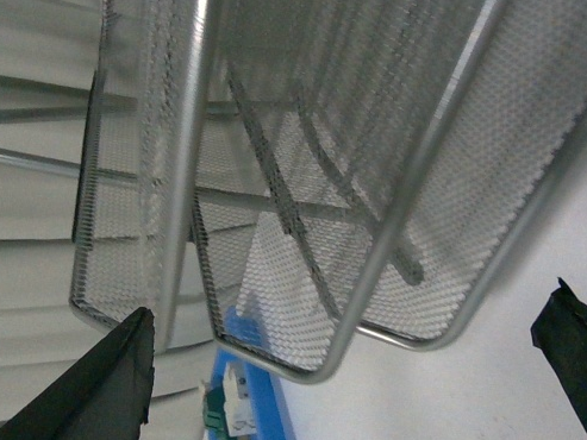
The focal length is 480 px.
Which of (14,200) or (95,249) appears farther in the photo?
(14,200)

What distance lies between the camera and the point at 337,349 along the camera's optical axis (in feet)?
0.56

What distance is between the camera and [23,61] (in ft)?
1.27

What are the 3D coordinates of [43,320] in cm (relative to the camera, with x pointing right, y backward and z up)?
(-30.3, -57.3, -12.2)

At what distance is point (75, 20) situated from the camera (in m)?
0.39

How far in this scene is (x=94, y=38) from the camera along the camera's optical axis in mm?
397

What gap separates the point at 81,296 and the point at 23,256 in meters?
0.35

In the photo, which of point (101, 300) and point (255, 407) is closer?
point (101, 300)

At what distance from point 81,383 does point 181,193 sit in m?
0.07

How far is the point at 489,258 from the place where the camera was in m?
0.19

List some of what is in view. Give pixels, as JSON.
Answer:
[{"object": "rack", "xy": [325, 89]}]

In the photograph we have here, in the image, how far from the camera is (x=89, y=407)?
74 mm

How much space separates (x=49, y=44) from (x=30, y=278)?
263 millimetres

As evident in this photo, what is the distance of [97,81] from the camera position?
1.167ft

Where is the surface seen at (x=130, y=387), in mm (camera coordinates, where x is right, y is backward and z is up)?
(-30, -87, -31)

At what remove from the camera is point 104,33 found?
1.291ft

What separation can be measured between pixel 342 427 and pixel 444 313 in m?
0.22

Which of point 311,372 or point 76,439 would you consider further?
point 311,372
